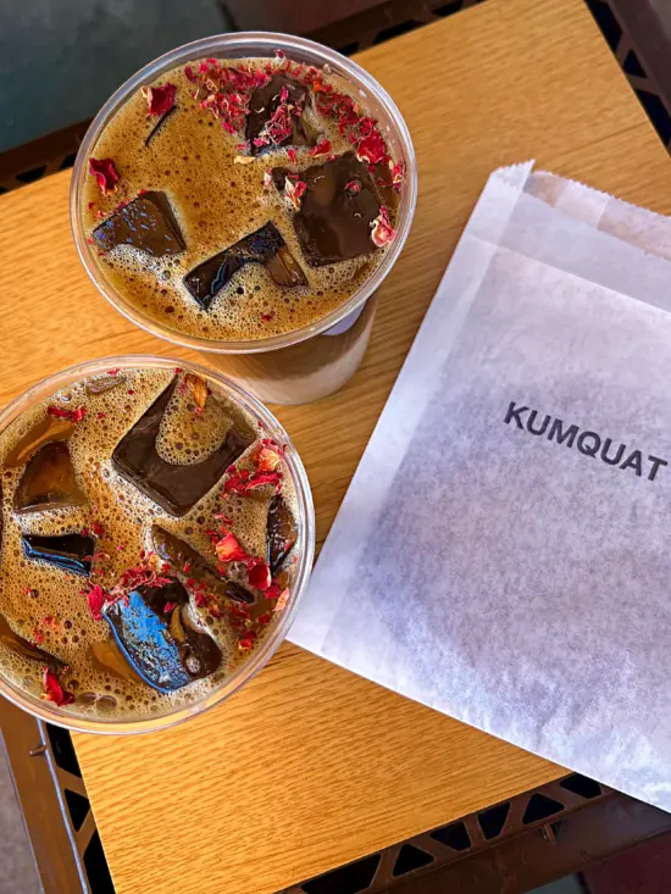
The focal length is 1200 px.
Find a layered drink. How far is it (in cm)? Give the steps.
Pixel: (243, 209)
Endpoints: (126, 89), (362, 331)
Span in pixels = √((362 - 126)² + (331 - 89)²) = 338 px
True span ≈ 9.4 cm
Distance = focal length · true span / span in pixels = 1200 · 9.4 / 338 = 33.4 cm
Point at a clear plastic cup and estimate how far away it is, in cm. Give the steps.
Pixel: (311, 343)
Endpoints: (234, 35), (297, 401)
Span in pixels = √((297 - 234)² + (401 - 35)²) = 371 px
True span ≈ 10.6 cm
Distance = focal length · true span / span in pixels = 1200 · 10.6 / 371 = 34.3 cm
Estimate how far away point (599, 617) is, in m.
0.377
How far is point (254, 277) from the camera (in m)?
0.332
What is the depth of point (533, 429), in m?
0.386
